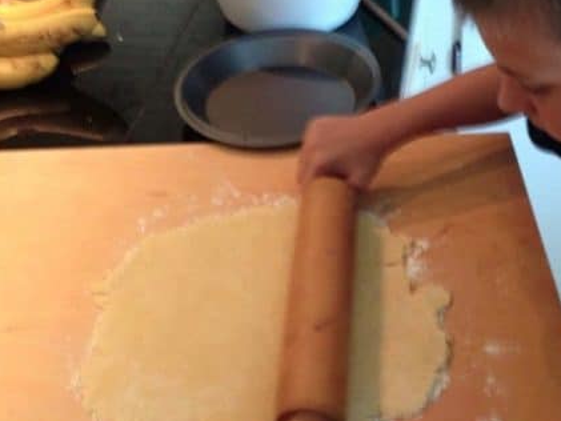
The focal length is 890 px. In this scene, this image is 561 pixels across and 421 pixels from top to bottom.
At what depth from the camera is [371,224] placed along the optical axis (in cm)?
95

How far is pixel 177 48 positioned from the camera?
50.0 inches

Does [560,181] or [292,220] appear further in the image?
[560,181]

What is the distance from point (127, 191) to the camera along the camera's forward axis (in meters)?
1.03

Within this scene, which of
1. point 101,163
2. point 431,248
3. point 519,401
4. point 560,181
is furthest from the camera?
point 560,181

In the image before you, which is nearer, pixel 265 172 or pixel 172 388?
pixel 172 388

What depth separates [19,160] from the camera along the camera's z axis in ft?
3.58

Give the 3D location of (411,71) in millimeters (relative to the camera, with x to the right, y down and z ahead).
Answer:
(195, -208, 1329)

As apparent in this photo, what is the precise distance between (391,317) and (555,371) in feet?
0.52

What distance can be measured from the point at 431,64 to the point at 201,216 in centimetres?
60

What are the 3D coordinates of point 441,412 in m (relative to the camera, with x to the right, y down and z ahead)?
(0.14, 0.17, 0.75)

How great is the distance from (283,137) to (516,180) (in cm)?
28

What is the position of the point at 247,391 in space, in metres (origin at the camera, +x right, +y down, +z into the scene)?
(-0.03, 0.16, 0.80)

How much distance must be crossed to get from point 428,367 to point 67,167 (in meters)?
0.51

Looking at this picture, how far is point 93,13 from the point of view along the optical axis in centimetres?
122

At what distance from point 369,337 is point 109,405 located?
242 millimetres

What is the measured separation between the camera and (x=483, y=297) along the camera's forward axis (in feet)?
2.78

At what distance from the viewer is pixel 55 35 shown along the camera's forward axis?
119 cm

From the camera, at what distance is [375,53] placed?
1.21 m

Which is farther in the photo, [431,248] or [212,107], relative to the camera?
[212,107]

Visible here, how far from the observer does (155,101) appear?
46.7 inches

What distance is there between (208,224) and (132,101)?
294mm

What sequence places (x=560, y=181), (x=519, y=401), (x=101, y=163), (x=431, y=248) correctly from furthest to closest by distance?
(x=560, y=181)
(x=101, y=163)
(x=431, y=248)
(x=519, y=401)
